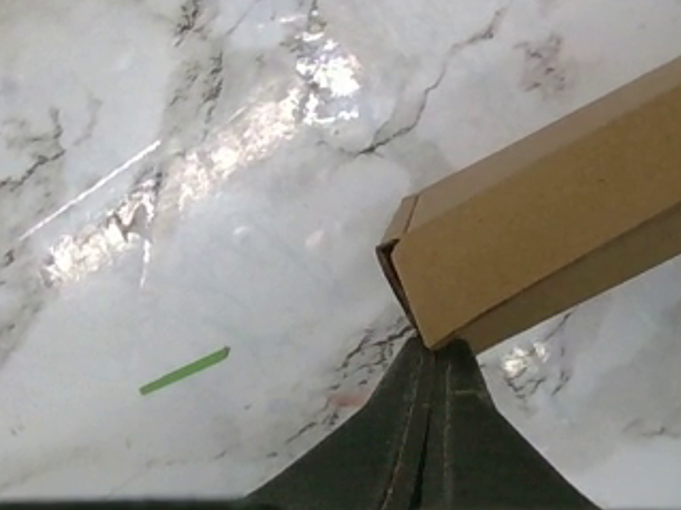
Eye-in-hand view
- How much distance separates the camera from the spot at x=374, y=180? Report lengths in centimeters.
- ~22.8 cm
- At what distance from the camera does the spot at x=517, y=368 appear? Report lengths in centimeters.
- ~23.0 cm
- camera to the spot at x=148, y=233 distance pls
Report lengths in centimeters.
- ~24.0 cm
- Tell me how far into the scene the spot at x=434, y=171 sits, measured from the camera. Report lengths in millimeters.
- ~225 mm
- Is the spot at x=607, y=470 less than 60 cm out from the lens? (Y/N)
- Y
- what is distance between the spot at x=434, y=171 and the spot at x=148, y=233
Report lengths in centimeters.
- ~8.0 cm
